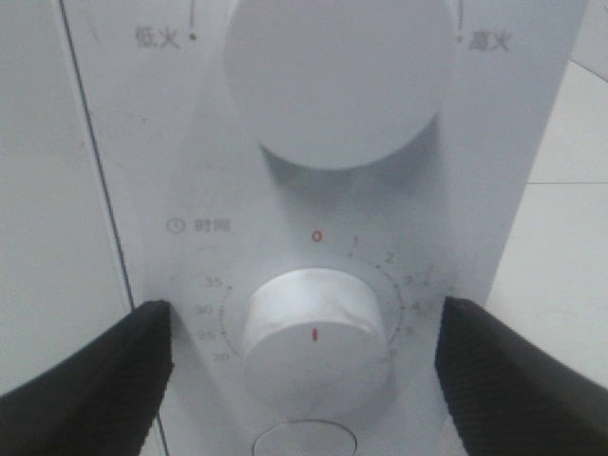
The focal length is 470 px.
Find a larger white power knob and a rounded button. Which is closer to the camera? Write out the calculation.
Larger white power knob: pixel (338, 77), depth ~ 7.5 cm
Rounded button: pixel (304, 441), depth ~ 16.0 cm
Compare the depths: 7.5 < 16.0
Answer: larger white power knob
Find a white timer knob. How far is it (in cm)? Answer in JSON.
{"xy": [317, 329], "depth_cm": 10.7}
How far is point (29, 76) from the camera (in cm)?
8.9
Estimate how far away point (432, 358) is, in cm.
14.0
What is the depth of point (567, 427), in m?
0.07
